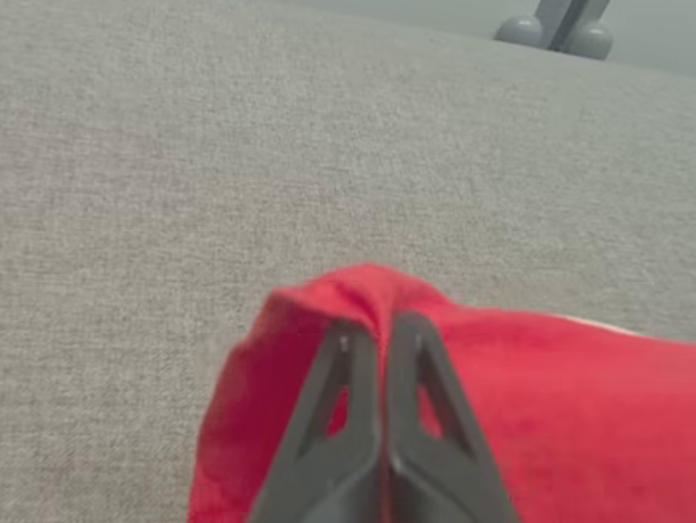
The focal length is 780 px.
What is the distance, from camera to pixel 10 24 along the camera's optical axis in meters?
0.273

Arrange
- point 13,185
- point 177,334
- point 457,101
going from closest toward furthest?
point 177,334 < point 13,185 < point 457,101

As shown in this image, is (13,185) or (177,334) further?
(13,185)

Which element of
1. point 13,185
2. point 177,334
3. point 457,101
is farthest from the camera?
point 457,101

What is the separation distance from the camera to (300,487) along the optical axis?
7.6 centimetres

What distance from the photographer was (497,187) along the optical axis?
26.5 centimetres

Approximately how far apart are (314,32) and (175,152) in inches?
4.30

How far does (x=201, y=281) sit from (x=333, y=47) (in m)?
0.146

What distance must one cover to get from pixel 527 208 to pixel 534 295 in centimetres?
4.1

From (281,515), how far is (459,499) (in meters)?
0.017

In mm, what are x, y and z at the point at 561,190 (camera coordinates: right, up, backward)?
(76, 25, -273)

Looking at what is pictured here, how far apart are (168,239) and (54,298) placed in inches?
1.33

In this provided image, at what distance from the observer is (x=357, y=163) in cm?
25.6

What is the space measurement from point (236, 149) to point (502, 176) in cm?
9.2

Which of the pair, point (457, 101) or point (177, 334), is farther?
point (457, 101)

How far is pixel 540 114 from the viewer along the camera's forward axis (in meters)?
0.314

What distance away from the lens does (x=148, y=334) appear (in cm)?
19.0

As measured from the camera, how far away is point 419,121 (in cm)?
28.5

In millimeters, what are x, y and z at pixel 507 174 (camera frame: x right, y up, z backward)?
(56, 30, -273)

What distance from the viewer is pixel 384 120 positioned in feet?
0.917

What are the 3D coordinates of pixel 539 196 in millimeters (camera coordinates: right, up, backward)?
(66, 22, -267)

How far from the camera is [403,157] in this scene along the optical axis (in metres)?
0.265
